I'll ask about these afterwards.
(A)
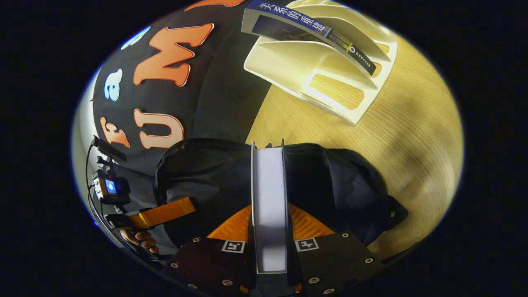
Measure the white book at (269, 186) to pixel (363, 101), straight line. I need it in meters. 0.225 m.
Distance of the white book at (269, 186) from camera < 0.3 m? Yes.
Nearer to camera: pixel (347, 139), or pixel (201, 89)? Pixel (347, 139).
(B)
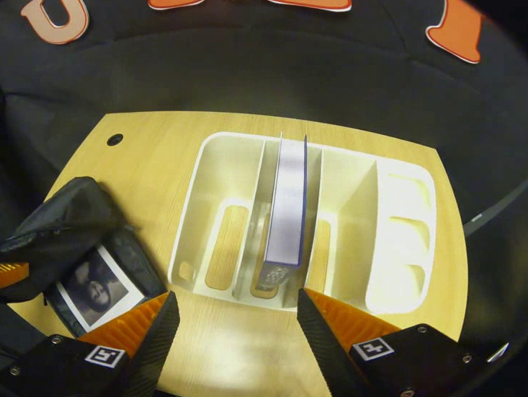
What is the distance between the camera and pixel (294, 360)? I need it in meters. 0.295 m.
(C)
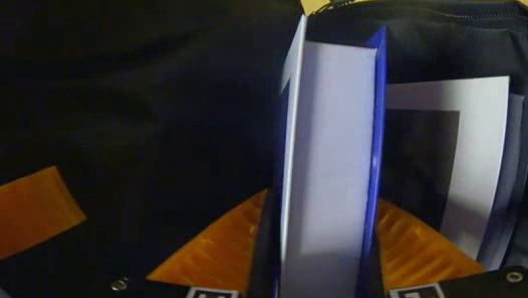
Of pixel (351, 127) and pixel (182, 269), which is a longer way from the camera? Pixel (351, 127).
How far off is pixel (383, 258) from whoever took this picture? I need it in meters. 0.098 m.
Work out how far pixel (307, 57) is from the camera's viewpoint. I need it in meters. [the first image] 0.259 m.
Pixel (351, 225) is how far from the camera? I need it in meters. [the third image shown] 0.114 m.
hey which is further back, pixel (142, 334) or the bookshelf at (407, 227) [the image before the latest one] The bookshelf at (407, 227).
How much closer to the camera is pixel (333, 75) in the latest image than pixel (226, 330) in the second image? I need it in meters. 0.217 m.
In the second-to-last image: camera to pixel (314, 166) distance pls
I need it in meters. 0.337 m.
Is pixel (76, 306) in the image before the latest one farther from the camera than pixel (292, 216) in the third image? Yes.
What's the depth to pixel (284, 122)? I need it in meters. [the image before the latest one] 0.584 m.
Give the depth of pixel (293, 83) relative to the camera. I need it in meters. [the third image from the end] 0.309 m.
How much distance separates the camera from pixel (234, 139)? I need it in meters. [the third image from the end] 0.761 m.
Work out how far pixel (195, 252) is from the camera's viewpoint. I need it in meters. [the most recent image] 0.102 m.
